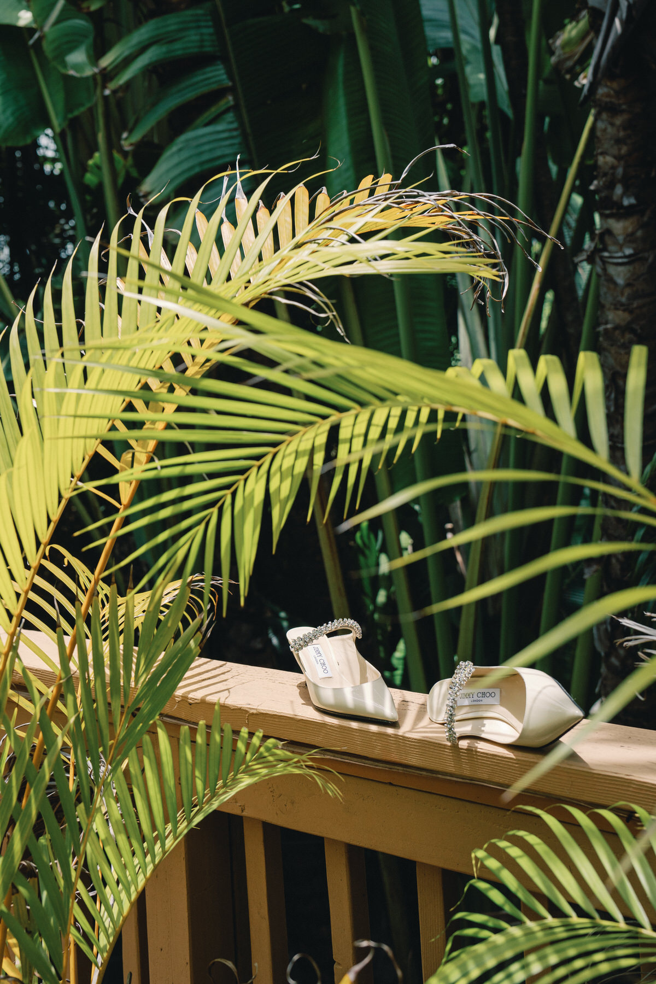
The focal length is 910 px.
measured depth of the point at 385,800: 138.5cm
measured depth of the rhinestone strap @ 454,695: 133.4cm
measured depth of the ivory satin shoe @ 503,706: 140.2cm
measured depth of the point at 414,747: 132.4cm
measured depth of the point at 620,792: 117.1cm
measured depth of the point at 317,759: 146.2cm
